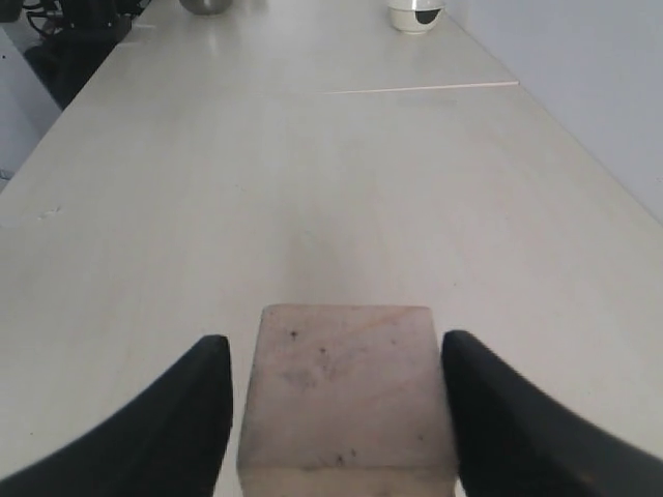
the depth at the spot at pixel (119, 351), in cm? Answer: About 40.2 centimetres from the camera.
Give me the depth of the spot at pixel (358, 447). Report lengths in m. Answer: It's about 0.093 metres away.
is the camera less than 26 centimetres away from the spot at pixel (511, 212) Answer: no
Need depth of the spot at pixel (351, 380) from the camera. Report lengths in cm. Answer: 10.2 centimetres or so.
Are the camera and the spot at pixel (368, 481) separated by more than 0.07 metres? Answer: yes
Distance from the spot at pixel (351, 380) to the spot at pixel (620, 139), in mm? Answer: Roughly 588 millimetres.
